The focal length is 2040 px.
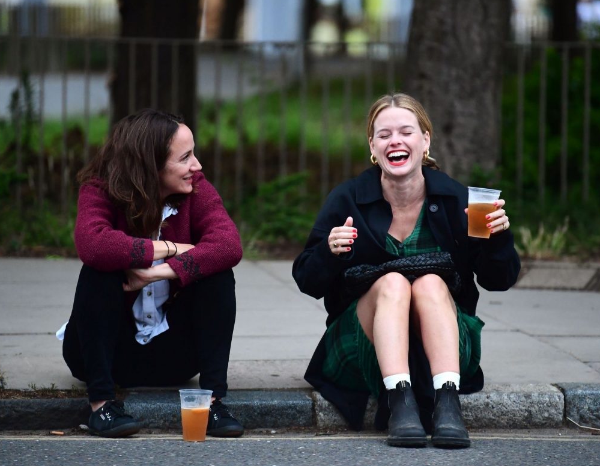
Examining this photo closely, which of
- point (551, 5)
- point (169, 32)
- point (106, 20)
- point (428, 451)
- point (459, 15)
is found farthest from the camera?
point (106, 20)

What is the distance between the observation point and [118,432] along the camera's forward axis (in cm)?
729

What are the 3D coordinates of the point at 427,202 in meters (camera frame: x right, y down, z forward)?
(0.49, -0.12, 7.84)

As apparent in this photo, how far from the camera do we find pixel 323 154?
790 inches

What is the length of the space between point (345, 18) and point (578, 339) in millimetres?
51488

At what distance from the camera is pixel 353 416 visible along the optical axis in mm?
7785

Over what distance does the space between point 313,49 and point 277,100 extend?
1664 millimetres

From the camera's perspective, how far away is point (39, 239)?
16.0 meters

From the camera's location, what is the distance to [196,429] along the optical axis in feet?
23.8

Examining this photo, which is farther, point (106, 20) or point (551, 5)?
point (106, 20)

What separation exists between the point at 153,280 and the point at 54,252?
27.1 ft

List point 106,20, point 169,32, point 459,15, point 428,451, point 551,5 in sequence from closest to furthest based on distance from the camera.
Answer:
point 428,451
point 459,15
point 169,32
point 551,5
point 106,20

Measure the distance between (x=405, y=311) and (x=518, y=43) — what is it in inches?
462

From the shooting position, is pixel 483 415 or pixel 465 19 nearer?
pixel 483 415

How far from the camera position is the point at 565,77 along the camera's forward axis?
18.7m

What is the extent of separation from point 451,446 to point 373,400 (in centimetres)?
80

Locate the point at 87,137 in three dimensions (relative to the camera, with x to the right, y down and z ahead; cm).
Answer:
(-195, -87, 1873)

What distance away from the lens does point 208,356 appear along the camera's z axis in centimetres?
753

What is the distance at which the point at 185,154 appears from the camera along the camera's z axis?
780cm

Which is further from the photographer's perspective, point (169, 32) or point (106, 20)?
point (106, 20)

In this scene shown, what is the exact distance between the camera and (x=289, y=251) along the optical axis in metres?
16.5

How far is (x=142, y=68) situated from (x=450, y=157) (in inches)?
150

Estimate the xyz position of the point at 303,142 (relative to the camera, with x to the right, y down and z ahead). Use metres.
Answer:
(0.03, -0.86, 19.33)
